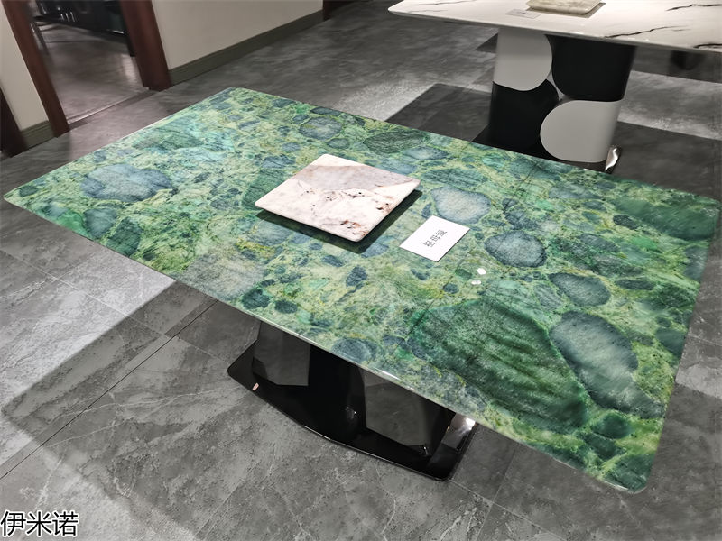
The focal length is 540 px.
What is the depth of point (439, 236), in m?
1.241
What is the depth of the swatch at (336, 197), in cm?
137.1
